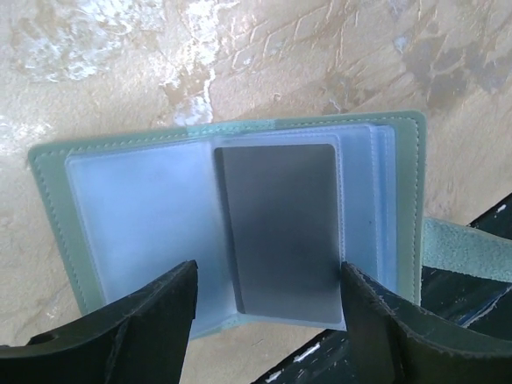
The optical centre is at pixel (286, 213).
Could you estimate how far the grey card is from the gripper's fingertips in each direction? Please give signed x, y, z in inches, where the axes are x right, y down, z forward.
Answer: [0.2, -0.8, 0.0]
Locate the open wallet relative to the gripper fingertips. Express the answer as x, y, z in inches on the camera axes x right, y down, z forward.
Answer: [2.1, -1.3, -0.8]
